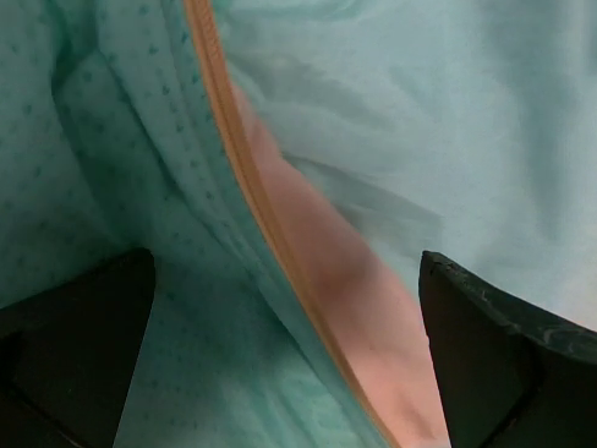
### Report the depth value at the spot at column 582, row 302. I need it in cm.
21.9 cm.

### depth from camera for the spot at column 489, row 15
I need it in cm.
15.2 cm.

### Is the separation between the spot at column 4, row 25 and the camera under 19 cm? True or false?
True.

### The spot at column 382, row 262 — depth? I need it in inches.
7.0 in.

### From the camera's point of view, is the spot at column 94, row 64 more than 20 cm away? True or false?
False.

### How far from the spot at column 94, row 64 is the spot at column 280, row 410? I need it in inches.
4.7 in.

